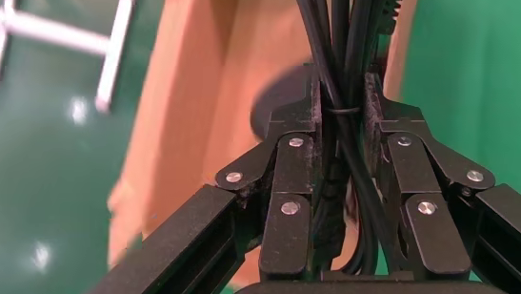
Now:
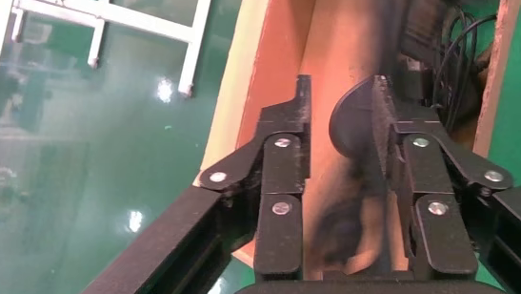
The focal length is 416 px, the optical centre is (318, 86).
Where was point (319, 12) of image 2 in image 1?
[241, 15]
